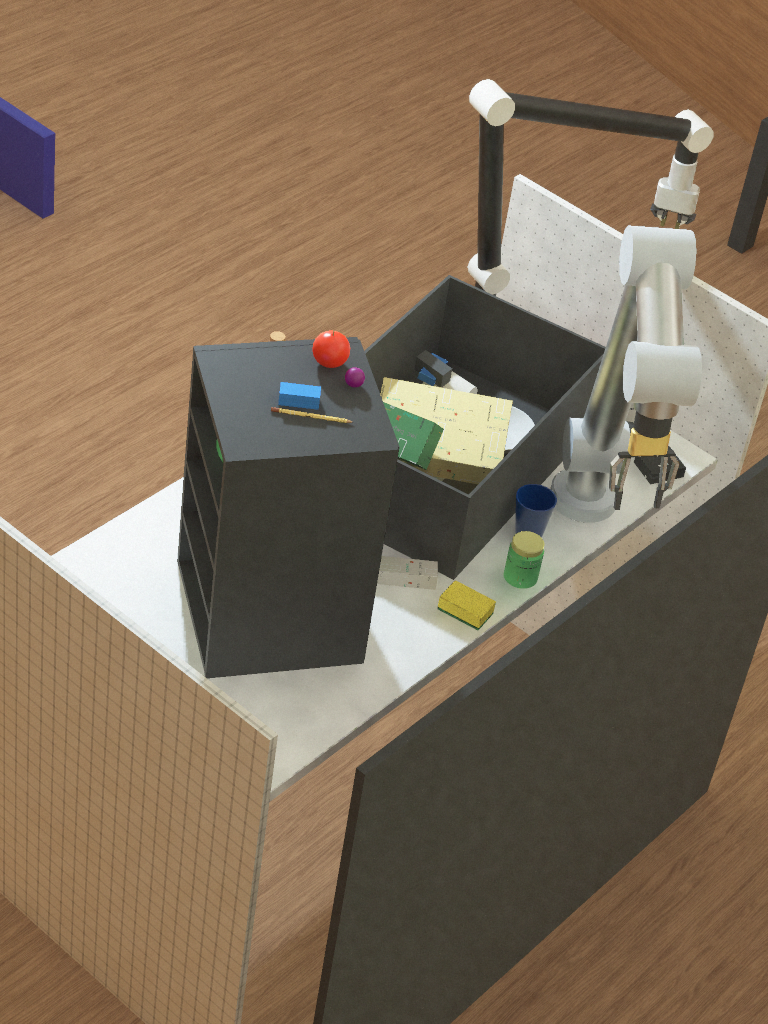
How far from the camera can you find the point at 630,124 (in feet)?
15.095

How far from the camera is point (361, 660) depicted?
4048mm

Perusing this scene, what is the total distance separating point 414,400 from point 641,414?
2.320 feet

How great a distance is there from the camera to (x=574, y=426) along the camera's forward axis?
14.207 feet

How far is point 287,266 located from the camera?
6533 mm

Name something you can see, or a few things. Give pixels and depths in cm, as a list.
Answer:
- block (299, 395): 373.2 cm
- sponge (466, 605): 415.4 cm

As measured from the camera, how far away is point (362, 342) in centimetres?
629.9

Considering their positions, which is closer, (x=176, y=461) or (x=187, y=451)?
(x=187, y=451)

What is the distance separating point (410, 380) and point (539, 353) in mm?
295

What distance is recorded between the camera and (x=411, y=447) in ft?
13.984

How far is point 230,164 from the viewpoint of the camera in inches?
271.89

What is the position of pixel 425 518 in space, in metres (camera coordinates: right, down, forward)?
(0.081, 0.013, 4.202)

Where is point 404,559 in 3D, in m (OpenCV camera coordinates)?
(0.040, 0.094, 4.227)

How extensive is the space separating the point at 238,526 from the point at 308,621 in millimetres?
296

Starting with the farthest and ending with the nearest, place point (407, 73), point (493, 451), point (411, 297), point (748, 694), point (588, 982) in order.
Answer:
1. point (407, 73)
2. point (411, 297)
3. point (748, 694)
4. point (588, 982)
5. point (493, 451)

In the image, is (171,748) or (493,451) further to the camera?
(493,451)

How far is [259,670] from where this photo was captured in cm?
399.9

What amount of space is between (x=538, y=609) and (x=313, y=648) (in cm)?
151.2
